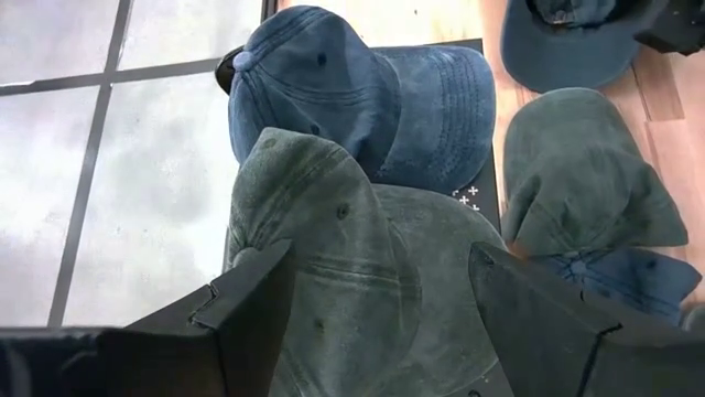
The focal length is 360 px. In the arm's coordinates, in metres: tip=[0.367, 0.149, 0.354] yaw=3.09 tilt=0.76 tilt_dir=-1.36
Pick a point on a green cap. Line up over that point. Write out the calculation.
Green cap: pixel (331, 243)
Spot straight below the gripper: (420, 304)
Offset right in the picture ≈ -0.045 m
Offset up in the picture ≈ 0.030 m
Picture right, in the arm's axes = (cos(yaw), sin(yaw)) = (cos(3.09), sin(3.09)) = (-0.999, 0.052)
Picture up, in the arm's axes = (-sin(yaw), cos(yaw)) = (-0.052, -0.999)
Move = offset right × picture right + offset up × picture up = -0.045 × (-0.999, 0.052) + 0.030 × (-0.052, -0.999) = (0.043, -0.032) m
New position = tip + move = (0.367, 0.149) + (0.043, -0.032) = (0.410, 0.117) m
Distance to move = √(0.043² + (-0.032)²) = 0.054 m
Lined up to begin with (within 0.02 m)? 0.054 ≥ 0.02, so no
